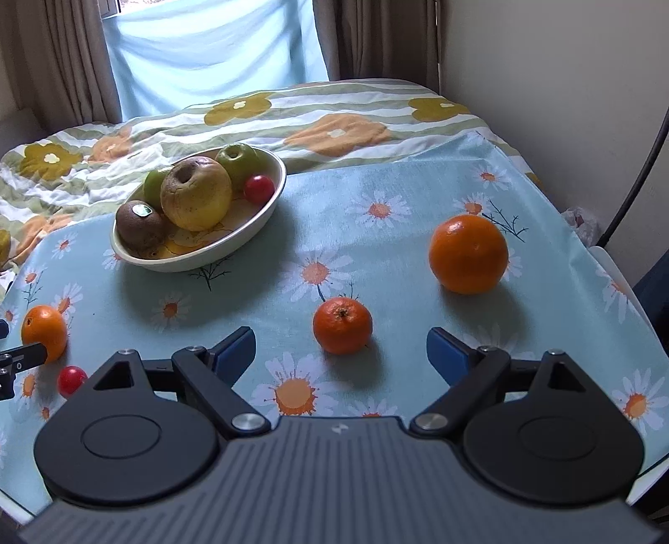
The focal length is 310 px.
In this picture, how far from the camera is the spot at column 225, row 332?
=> 21.6 cm
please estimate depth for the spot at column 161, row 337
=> 21.3 cm
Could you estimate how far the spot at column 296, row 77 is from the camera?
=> 137.4 cm
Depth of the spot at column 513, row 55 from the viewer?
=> 71.5 cm
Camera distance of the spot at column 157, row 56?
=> 111.2 cm
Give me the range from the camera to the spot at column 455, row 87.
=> 112.9 cm
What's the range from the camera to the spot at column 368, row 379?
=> 18.6 cm
